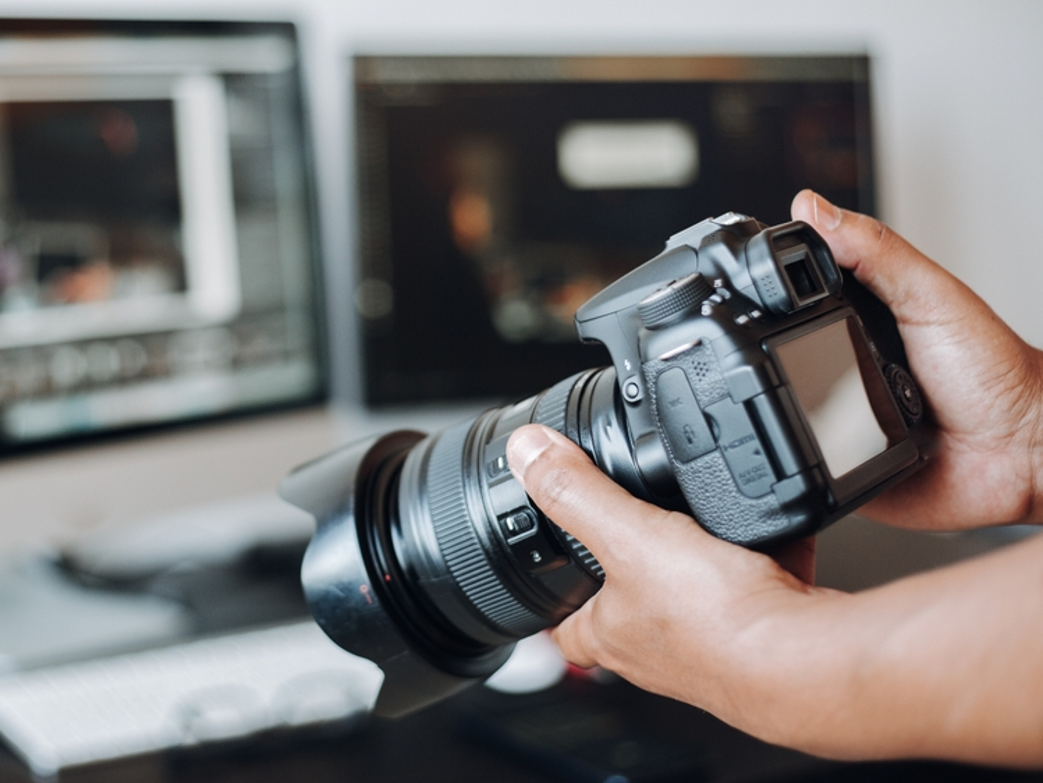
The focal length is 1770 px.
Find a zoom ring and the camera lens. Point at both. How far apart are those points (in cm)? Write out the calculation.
Zoom ring: at (468, 542), depth ≈ 63.2 cm
Camera lens: at (453, 541), depth ≈ 63.6 cm
Difference in the image plane ≈ 0.5 cm
Depth difference = 63.6 - 63.2 = 0.4 cm
Straight-line distance = √(difference in the image plane² + depth difference²) = √(0.5² + 0.4²) = 0.6 cm
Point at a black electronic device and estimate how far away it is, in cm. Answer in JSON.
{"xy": [642, 425], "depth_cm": 58.9}
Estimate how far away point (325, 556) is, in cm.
65.7
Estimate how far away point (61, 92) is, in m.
0.905
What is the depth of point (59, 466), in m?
0.916
